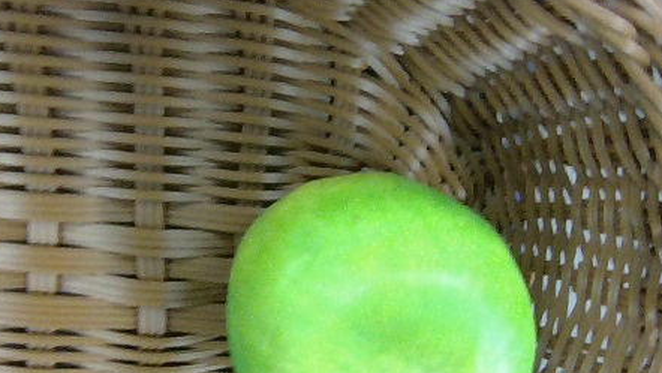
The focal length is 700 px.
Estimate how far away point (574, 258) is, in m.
0.22
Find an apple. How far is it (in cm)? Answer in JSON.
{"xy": [381, 325], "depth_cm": 16.4}
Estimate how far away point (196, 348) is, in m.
0.23
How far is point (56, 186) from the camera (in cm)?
21.0
